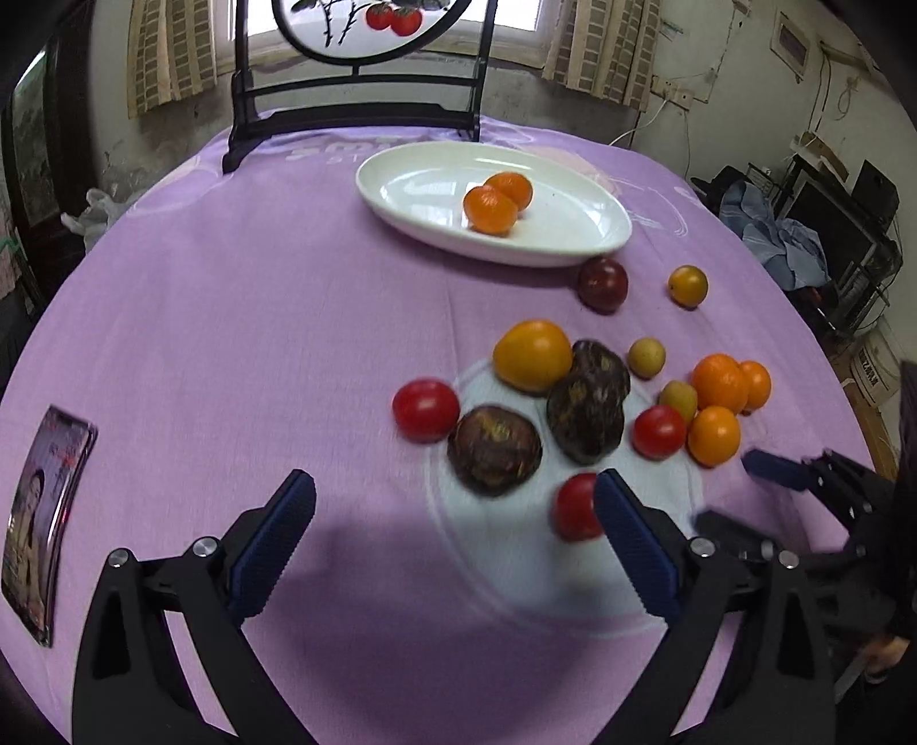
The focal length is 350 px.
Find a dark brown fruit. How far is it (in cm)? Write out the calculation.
Position in the image: (494, 446)
Edge pixels: (454, 470), (533, 426)
Apparent size = √((533 - 454)² + (470 - 426)²) = 90 px
Physical size ≈ 4.0 cm
Distance = focal length × physical size / apparent size = 350 × 4.0 / 90 = 15.6 cm
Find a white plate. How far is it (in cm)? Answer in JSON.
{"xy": [415, 187], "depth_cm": 31.1}
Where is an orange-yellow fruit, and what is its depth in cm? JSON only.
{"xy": [714, 435], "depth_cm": 15.6}
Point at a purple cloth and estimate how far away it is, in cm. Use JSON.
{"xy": [240, 332], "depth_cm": 18.7}
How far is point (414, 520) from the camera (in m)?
0.141
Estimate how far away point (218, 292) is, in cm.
20.4
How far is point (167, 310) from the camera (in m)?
0.188
